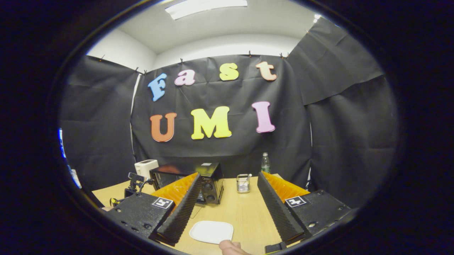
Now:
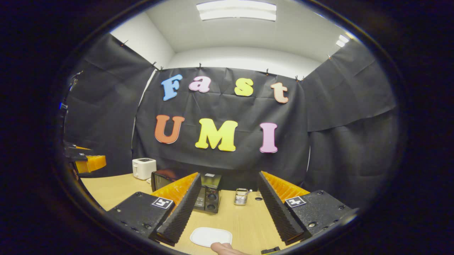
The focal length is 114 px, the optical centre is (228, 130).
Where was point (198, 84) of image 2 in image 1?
[183, 78]
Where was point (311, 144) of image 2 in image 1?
[310, 118]
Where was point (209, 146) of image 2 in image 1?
[205, 135]
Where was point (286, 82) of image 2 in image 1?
[271, 60]
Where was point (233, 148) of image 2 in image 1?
[229, 134]
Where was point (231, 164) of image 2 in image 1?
[230, 150]
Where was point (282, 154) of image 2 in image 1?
[282, 132]
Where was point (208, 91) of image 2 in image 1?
[193, 83]
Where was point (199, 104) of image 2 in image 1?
[187, 97]
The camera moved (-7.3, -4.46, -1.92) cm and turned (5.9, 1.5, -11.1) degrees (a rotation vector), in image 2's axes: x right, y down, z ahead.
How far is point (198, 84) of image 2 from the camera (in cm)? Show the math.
Match in image 1: (183, 78)
Lens distortion: too large to triangulate
Estimated depth: about 112.6 cm
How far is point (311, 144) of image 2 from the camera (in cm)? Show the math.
Match in image 1: (310, 118)
Lens distortion: too large to triangulate
Estimated depth: about 85.1 cm
